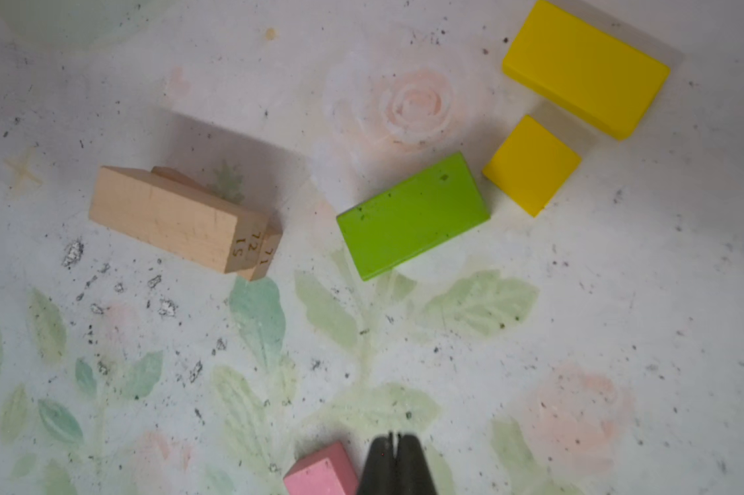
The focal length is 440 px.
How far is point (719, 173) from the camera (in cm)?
18.7
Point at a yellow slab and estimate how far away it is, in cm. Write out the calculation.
Location: (567, 59)
Edges: (520, 32), (648, 106)
Size in the image = √((648 - 520)² + (106 - 32)²) = 148 px
Physical size ≈ 5.9 cm
Distance from the camera = focal length × physical size / size in the image = 440 × 5.9 / 148 = 17.5 cm
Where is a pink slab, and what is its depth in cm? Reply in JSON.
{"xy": [320, 483], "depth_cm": 21.1}
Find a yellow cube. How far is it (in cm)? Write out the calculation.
Location: (532, 164)
Edges: (507, 195), (554, 136)
Size in the image = √((554 - 507)² + (195 - 136)²) = 75 px
Physical size ≈ 3.0 cm
Distance from the camera = focal length × physical size / size in the image = 440 × 3.0 / 75 = 17.6 cm
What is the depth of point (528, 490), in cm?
20.5
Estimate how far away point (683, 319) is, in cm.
19.0
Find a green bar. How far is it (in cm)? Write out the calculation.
Location: (430, 208)
Edges: (350, 250), (475, 184)
Size in the image = √((475 - 350)² + (250 - 184)²) = 141 px
Physical size ≈ 5.9 cm
Distance from the camera = focal length × physical size / size in the image = 440 × 5.9 / 141 = 18.4 cm
